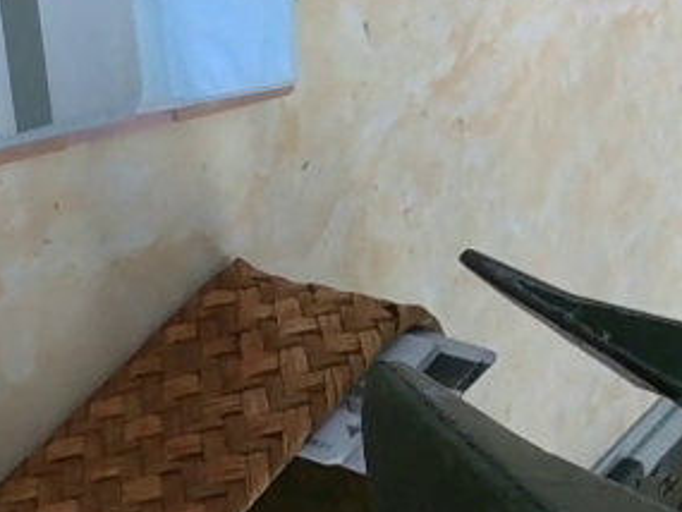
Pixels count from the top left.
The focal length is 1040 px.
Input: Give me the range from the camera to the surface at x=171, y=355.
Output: I'd say 12.7 in.
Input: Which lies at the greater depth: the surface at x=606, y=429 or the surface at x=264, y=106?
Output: Farther: the surface at x=606, y=429
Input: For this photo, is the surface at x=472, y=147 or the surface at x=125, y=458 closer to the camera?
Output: The surface at x=125, y=458 is closer to the camera.
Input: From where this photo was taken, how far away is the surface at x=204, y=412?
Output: Roughly 11.8 in from the viewpoint.
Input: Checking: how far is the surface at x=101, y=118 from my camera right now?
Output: 11.6 in or so.
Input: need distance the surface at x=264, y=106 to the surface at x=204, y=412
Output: Close to 4.7 in.
